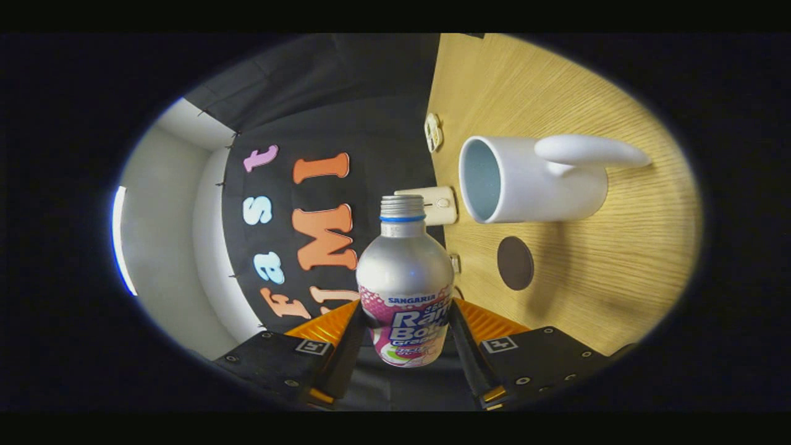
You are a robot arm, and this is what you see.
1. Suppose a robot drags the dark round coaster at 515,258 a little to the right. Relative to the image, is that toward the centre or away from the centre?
Away from the centre.
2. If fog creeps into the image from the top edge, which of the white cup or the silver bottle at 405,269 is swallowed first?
The white cup.
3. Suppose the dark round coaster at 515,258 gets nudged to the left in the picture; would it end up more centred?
Yes.
